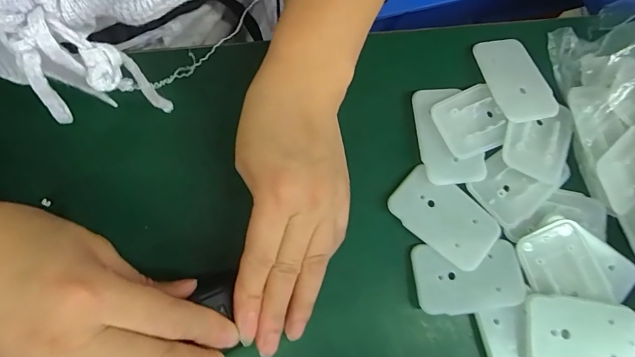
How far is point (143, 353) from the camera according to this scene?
0.165 meters

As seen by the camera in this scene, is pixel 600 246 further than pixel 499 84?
No

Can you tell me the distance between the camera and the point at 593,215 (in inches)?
10.23

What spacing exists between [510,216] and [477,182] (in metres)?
0.029

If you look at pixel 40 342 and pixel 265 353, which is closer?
pixel 40 342

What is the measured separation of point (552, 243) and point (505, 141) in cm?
7.1

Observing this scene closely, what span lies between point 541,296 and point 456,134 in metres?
0.113

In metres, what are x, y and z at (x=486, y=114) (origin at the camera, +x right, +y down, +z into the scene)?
(0.116, -0.044, 0.268)

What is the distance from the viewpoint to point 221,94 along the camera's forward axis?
10.71 inches

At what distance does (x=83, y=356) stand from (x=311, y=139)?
0.467 feet

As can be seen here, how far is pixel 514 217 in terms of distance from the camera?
252 millimetres

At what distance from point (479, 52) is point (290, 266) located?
8.10 inches

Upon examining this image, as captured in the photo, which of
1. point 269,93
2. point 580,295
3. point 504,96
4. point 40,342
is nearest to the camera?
point 40,342

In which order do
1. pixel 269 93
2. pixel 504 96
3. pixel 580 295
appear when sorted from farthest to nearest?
pixel 504 96 → pixel 580 295 → pixel 269 93

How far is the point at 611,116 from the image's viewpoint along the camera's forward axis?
258mm

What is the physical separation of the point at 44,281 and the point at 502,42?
313 mm

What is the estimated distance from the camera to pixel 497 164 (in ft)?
0.856

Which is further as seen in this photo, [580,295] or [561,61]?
[561,61]

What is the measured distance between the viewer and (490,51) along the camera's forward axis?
28.5cm

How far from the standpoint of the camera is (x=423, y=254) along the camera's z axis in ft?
0.809

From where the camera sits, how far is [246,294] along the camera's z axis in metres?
0.212

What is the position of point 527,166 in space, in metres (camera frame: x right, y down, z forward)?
(0.139, -0.008, 0.258)

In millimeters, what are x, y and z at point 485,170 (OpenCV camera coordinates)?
(112, -6, 261)
